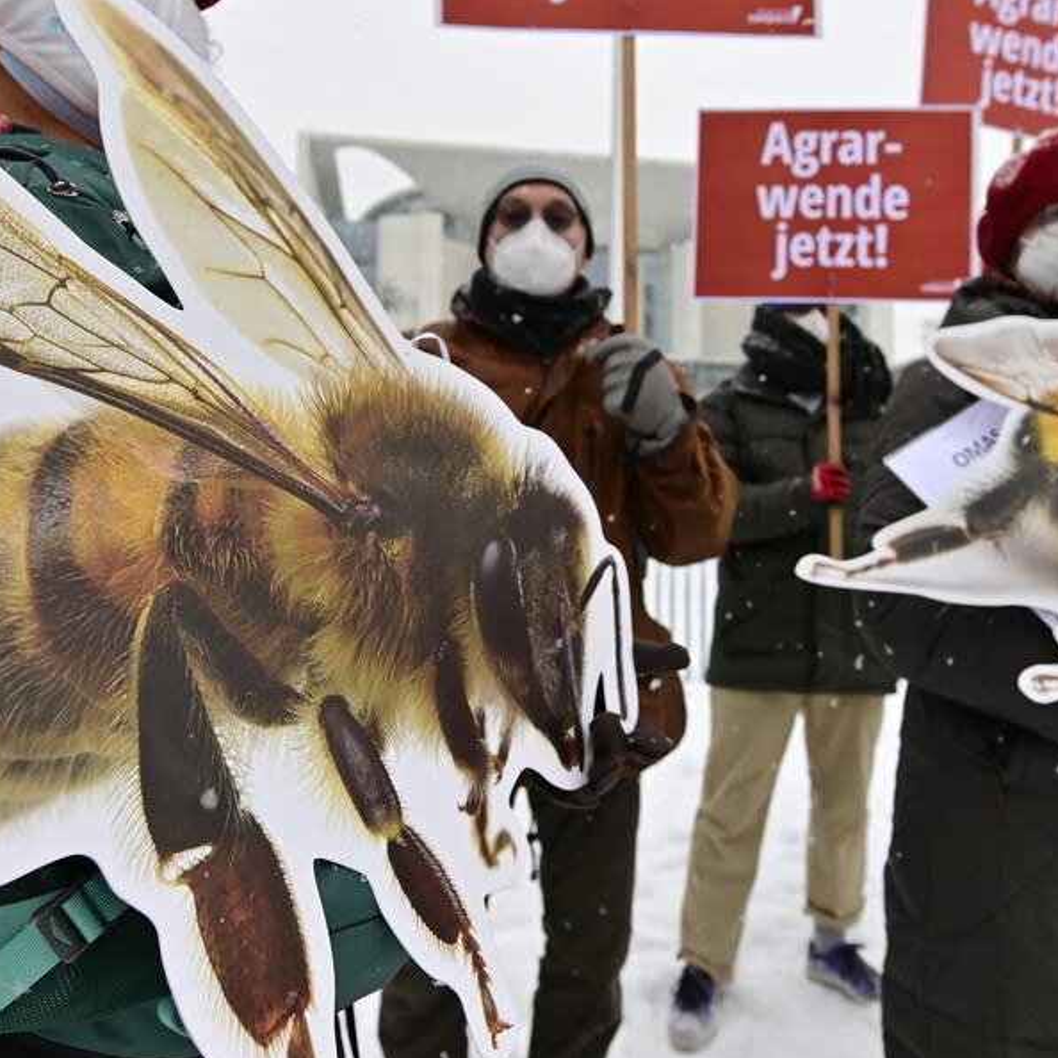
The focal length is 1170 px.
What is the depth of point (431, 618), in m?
0.81
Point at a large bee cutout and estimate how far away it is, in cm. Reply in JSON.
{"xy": [86, 545], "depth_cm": 66.2}
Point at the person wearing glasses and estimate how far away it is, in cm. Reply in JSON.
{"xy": [1057, 859], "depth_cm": 126.0}
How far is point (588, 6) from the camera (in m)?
2.47
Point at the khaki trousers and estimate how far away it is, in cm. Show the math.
Position in the image: (750, 809)
Edge pixels: (711, 975), (825, 695)
Size in the image = √((825 − 711)² + (975 − 695)²) = 302 px
Actual size ≈ 67.0 cm
Depth = focal length × actual size ÷ size in the image = 1170 × 67.0 ÷ 302 = 259.6 cm
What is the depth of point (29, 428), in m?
0.64
